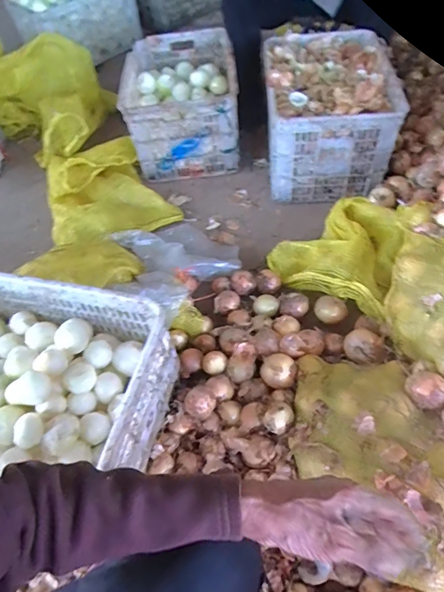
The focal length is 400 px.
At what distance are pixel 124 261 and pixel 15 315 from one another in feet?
0.903

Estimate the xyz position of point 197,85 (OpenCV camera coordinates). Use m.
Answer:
(-0.079, -0.691, 1.324)

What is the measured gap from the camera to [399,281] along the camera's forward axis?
0.847 meters

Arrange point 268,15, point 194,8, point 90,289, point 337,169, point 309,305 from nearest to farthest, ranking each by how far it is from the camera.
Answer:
point 90,289 → point 309,305 → point 337,169 → point 268,15 → point 194,8

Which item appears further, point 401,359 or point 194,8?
point 194,8

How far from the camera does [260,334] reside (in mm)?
937

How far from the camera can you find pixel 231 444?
81.9 centimetres

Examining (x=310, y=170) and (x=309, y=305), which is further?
(x=310, y=170)

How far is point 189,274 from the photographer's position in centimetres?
103.5

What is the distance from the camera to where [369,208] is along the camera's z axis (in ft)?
3.446

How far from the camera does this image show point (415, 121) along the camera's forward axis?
4.069ft

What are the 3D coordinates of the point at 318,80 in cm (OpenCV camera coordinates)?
(27.3, -61.2, 114.7)

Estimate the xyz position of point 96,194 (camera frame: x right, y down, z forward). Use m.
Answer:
(-0.391, -0.315, 1.253)

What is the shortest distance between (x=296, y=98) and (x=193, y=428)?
873 millimetres

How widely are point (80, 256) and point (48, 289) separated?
0.572ft

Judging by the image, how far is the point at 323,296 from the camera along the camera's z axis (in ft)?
3.209

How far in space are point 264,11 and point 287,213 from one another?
649 mm

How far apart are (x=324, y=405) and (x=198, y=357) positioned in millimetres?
311

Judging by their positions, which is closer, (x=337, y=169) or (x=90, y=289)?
(x=90, y=289)

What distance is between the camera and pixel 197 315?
0.977 metres

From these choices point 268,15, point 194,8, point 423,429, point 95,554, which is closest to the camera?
point 95,554

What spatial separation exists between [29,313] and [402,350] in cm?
80.4

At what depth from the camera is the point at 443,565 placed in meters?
0.574
